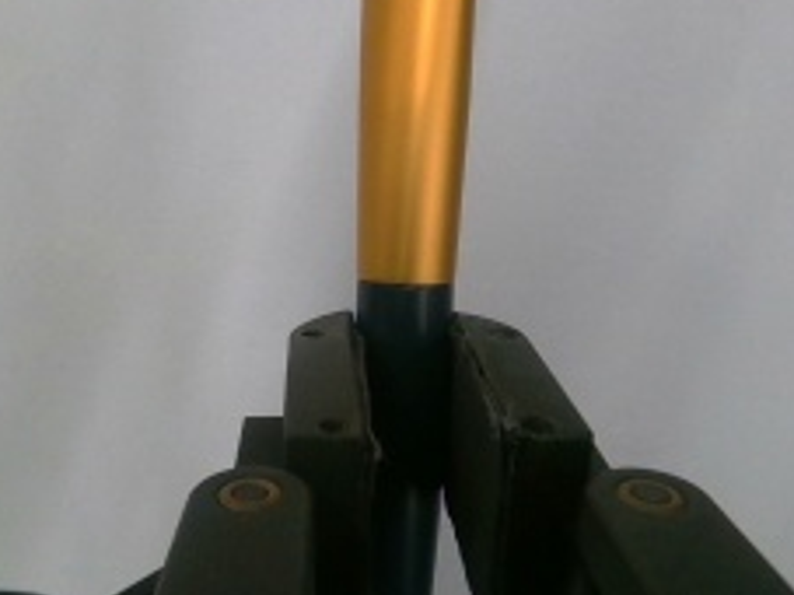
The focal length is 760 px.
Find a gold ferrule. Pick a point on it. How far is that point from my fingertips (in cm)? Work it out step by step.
Where the fingertips would meet: at (394, 411), depth: about 11.2 cm
Gold ferrule: at (421, 173), depth: about 8.4 cm
Ahead = object depth - fingertip depth = 8.4 - 11.2 = -2.8 cm
Right of the fingertips: about 0.0 cm
Down from the fingertips: about -2.8 cm
Distance = sqrt(ahead^2 + right^2 + down^2) = sqrt((-2.8)^2 + 0.0^2 + (-2.8)^2) = 4.0 cm
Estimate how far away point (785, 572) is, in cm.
18.9
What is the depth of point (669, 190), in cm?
17.5
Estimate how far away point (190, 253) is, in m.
0.164
